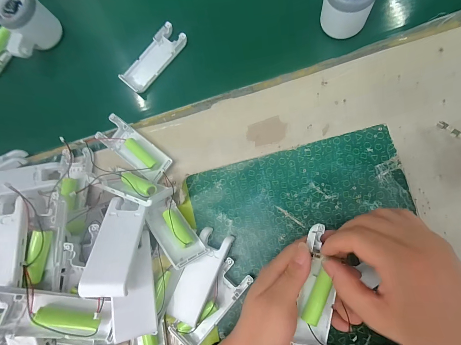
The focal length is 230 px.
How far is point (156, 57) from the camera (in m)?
0.32
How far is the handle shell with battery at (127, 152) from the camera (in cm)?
29.2
